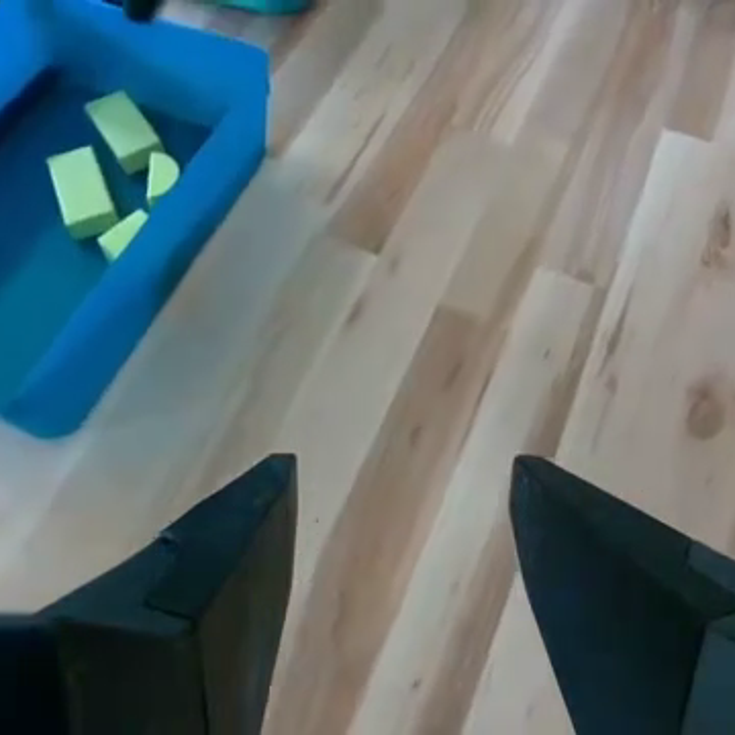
Compared with the fingertips, the blue tray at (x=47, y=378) sits off to the side by 15.0 cm left.
To be level with the blue tray, the gripper must still advance 18.2 cm.
